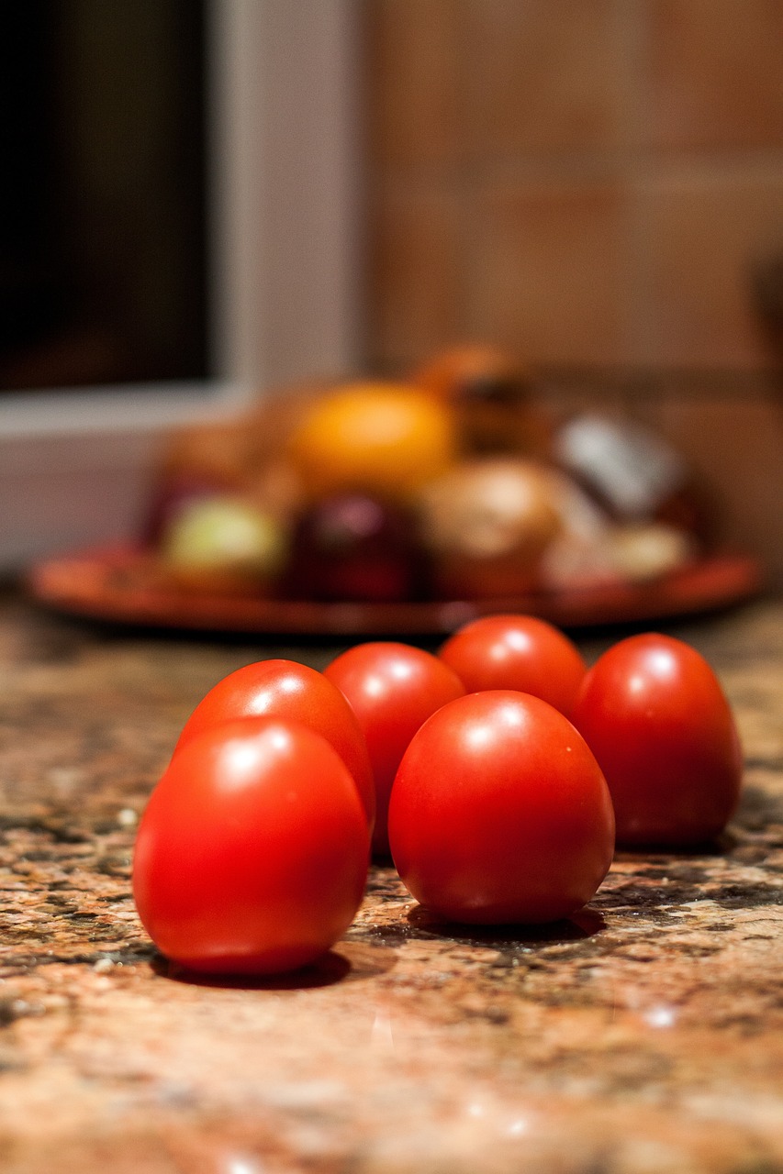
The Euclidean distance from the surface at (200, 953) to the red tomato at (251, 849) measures 28 mm.
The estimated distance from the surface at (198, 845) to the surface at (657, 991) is 107 mm.
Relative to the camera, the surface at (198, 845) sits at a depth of 510 mm.
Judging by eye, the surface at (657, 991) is 520 mm from the camera.
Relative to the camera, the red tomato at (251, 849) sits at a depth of 508 mm.
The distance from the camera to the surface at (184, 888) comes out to 510 mm.
